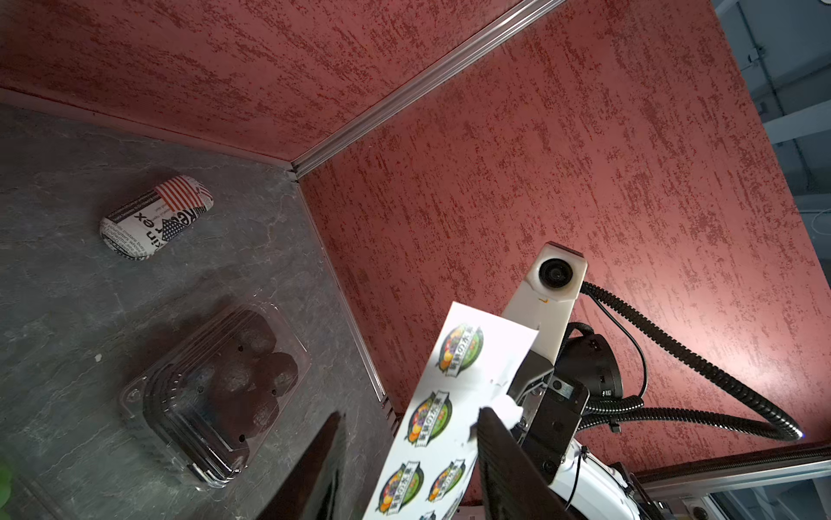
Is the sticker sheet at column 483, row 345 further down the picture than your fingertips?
No.
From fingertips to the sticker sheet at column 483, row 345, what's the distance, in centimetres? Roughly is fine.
4 centimeters.
